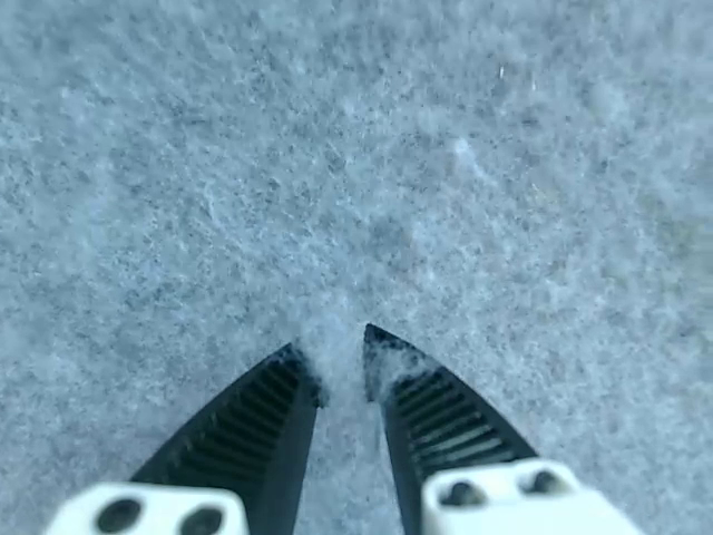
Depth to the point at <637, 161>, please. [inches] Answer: Approximately 5.0 inches.
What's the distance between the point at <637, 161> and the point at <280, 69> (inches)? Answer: Approximately 3.6 inches.
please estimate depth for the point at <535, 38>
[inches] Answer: Approximately 4.8 inches.
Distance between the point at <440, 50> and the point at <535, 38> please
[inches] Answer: Approximately 0.9 inches.
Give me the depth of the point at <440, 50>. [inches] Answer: Approximately 4.8 inches.
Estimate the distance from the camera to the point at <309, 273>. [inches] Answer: Approximately 5.2 inches.
